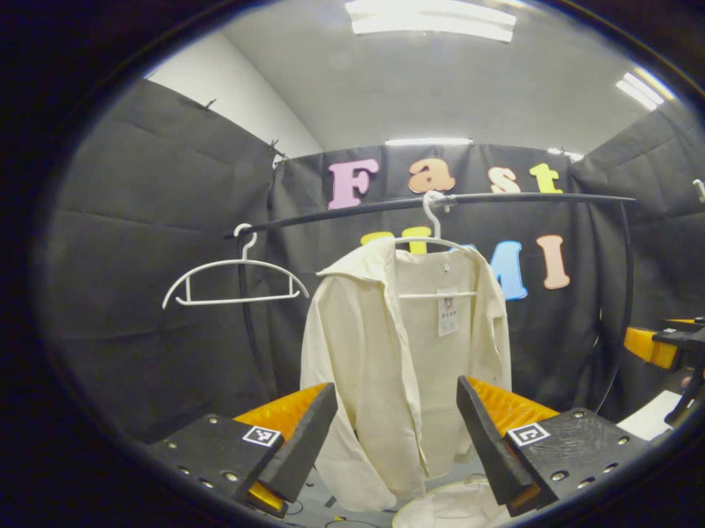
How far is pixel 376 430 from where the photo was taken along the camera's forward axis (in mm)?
288

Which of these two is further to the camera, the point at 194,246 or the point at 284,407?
the point at 194,246

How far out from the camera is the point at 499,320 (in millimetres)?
376

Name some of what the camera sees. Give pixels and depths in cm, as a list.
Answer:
- single cream shirt (395, 367): 28.5 cm
- black rail (512, 199): 34.4 cm

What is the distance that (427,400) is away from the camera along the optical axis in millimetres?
390

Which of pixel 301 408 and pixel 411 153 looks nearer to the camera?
pixel 301 408

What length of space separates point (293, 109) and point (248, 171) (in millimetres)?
1485

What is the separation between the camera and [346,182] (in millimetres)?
1289

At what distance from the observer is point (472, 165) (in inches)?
45.18

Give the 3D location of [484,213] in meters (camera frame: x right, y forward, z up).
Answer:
(0.670, 1.049, 0.308)

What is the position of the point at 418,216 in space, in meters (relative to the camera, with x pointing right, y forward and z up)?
(0.338, 1.157, 0.281)

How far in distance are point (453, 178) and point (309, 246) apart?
912mm

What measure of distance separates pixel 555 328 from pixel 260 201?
1867mm

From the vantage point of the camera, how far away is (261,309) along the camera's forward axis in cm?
116.3

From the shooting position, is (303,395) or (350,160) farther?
(350,160)

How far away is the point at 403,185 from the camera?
1208mm

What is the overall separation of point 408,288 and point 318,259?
90.9cm

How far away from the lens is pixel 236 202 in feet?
3.764
